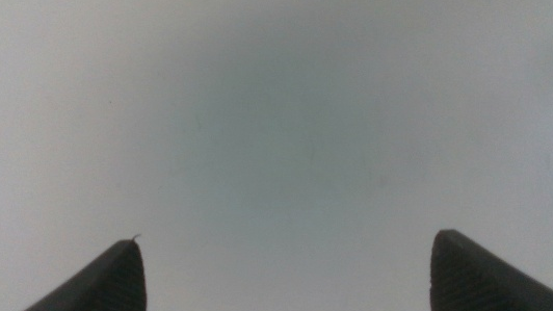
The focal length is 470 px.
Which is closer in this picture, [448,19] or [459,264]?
[459,264]

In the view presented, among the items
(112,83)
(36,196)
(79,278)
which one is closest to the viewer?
(79,278)

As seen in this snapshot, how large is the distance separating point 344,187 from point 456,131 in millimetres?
107

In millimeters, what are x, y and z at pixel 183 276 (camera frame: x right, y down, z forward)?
(-73, 94, 371)

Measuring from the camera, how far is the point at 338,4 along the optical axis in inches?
18.71

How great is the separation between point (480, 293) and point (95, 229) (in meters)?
0.36

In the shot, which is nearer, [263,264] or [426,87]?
[263,264]

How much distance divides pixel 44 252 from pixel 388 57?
346 mm

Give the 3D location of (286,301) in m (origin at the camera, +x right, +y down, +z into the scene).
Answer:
(0.007, 0.109, 0.353)

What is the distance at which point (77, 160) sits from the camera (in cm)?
43.0

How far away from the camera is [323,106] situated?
0.43 metres

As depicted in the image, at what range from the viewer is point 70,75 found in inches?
18.69

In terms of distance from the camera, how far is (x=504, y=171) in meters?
0.38

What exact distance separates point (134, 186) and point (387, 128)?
0.23 m

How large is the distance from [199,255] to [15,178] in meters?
0.19

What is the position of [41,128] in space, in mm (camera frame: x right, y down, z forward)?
(-223, -26, 450)

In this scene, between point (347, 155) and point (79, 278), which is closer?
point (79, 278)

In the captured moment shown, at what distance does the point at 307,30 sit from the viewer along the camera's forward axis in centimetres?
46.6

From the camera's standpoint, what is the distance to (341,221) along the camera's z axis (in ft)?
1.23

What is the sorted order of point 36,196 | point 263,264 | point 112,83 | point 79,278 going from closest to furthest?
point 79,278
point 263,264
point 36,196
point 112,83

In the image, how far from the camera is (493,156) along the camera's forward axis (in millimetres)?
383

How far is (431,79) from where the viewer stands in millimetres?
424

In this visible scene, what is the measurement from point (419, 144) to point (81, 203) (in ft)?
0.96
